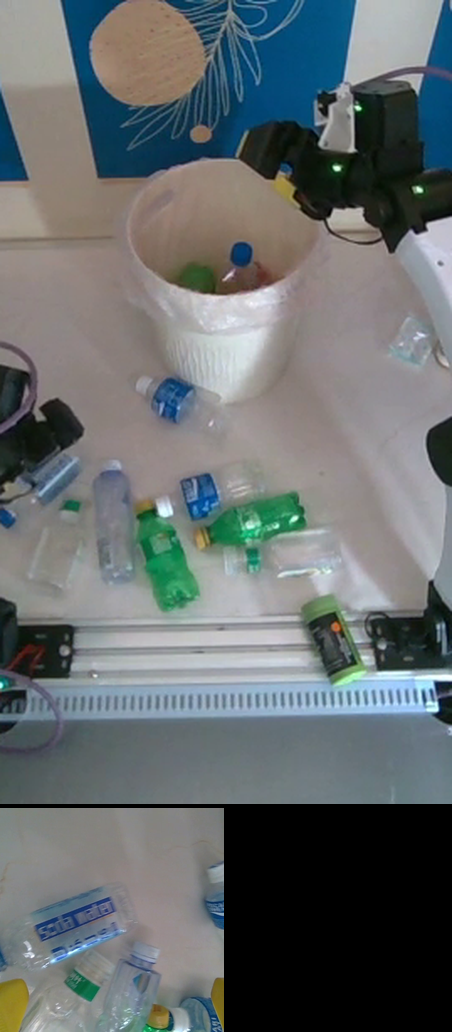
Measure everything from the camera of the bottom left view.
left/right shift for the green-labelled bottle located at 81,985 (centimeters; count right as positive) = -3.9
estimated depth of the green-labelled bottle located at 81,985 (centimeters) = 19.4
